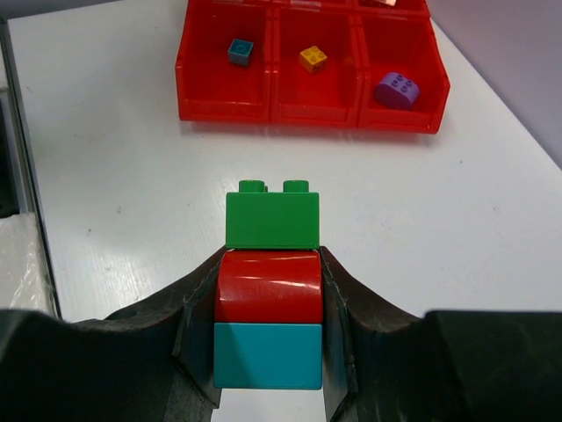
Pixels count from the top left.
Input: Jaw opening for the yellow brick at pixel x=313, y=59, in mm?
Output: Maybe 39mm.
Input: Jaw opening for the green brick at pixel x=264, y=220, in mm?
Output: Maybe 18mm.
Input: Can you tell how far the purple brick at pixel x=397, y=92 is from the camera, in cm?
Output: It's about 49.9cm away.
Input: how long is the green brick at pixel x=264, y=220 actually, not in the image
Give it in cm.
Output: It measures roughly 3.1cm.
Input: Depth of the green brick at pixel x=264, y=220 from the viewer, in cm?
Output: Roughly 11.5cm from the viewpoint.
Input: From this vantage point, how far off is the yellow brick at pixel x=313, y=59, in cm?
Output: Roughly 53.3cm.
